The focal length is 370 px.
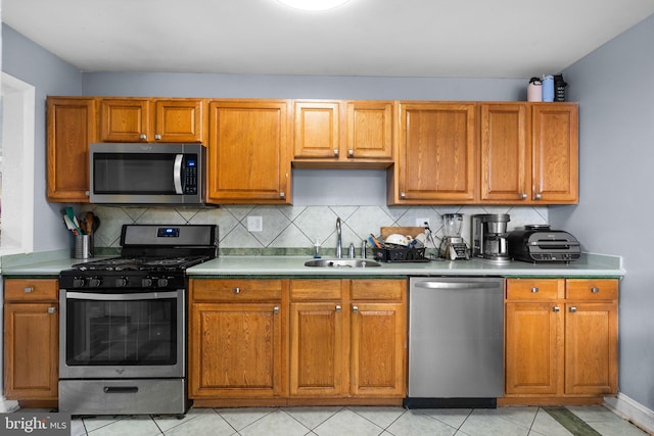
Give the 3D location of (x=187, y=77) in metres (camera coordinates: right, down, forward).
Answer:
(-1.14, -1.15, 3.05)

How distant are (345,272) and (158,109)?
5.89ft

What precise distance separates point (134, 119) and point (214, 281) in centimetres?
135

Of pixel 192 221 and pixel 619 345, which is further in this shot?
pixel 192 221

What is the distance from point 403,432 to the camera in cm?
222

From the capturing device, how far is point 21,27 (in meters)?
2.40

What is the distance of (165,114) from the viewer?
8.95 feet

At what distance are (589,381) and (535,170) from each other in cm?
147

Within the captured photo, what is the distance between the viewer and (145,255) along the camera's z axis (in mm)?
2938

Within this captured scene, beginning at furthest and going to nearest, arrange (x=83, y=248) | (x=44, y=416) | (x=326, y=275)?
(x=83, y=248)
(x=326, y=275)
(x=44, y=416)

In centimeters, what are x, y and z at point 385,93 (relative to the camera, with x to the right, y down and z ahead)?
(49, -103, 309)

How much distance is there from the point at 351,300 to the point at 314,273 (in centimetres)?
30

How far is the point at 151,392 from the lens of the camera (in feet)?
7.70

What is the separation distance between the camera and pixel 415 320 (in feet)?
7.86

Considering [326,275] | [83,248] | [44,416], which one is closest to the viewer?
[44,416]

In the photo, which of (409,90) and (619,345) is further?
(409,90)

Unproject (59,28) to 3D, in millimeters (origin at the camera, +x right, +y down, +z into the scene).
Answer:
(-1735, -1234, 2418)

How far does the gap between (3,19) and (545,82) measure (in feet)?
12.4

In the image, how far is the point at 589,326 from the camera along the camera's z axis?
244 centimetres

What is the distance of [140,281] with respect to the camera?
7.66 ft

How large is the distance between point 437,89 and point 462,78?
0.23 m

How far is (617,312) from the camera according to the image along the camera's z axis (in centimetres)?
244

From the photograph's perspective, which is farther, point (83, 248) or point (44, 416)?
point (83, 248)
